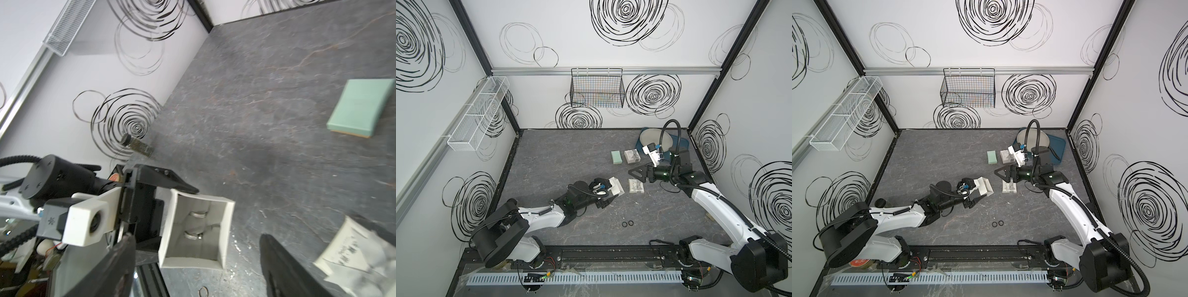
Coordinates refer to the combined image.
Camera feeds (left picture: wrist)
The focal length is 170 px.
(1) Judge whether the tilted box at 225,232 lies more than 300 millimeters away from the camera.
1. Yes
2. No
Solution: 2. No
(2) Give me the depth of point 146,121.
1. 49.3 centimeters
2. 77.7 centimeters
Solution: 2. 77.7 centimeters
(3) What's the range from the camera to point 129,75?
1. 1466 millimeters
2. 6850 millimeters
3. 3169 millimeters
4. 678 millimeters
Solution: 4. 678 millimeters
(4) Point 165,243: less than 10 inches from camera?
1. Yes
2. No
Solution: 1. Yes
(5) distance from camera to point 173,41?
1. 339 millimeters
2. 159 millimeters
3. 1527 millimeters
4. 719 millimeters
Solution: 4. 719 millimeters
